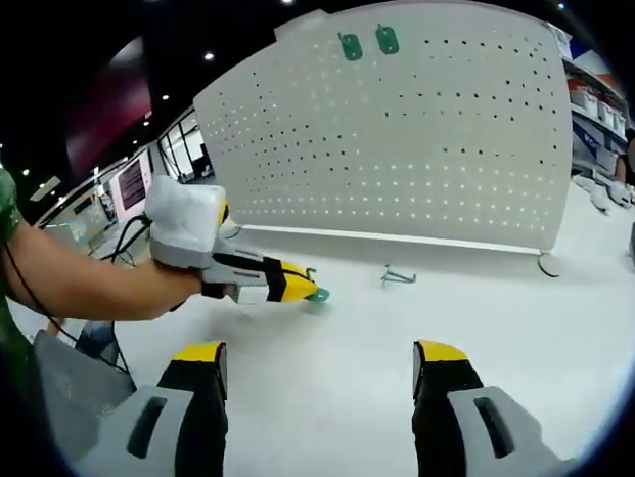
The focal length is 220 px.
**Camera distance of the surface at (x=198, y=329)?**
About 26.9cm.

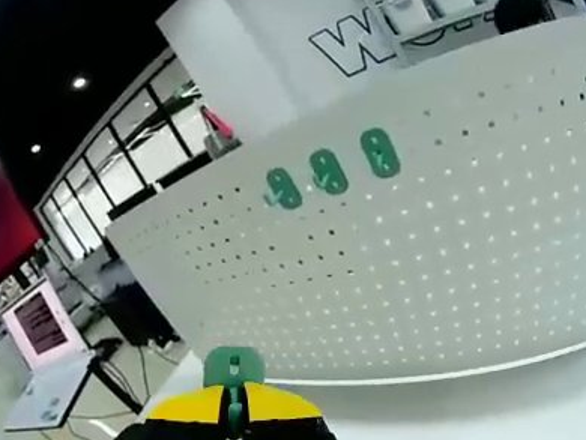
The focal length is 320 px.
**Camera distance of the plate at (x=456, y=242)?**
About 27.9cm.

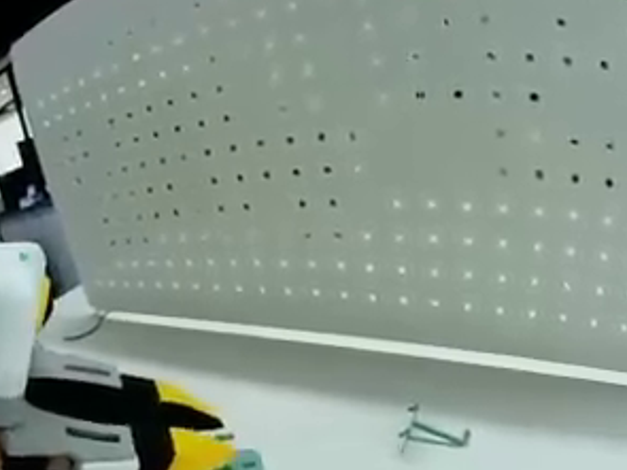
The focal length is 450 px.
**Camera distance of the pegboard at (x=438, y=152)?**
About 30.2cm.

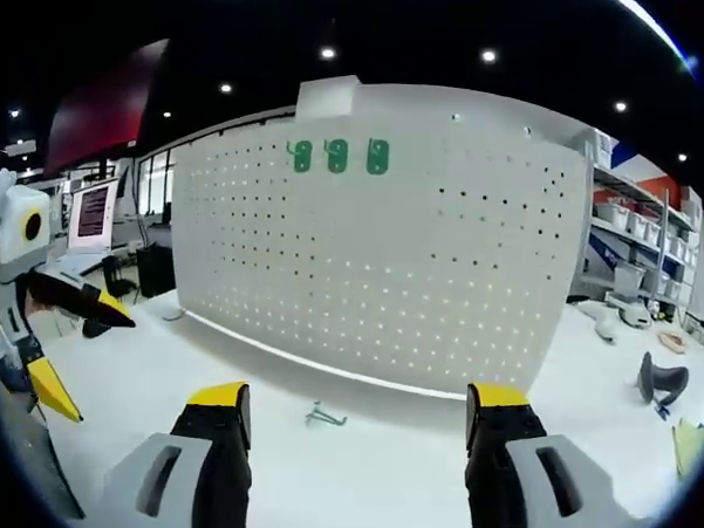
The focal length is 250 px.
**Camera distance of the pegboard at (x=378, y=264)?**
About 30.3cm.

